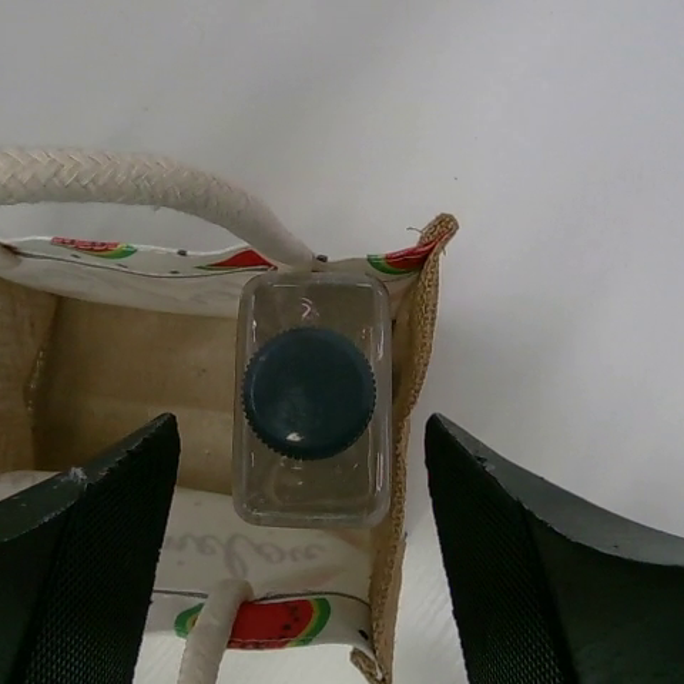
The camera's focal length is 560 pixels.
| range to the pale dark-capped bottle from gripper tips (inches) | 0.4 |
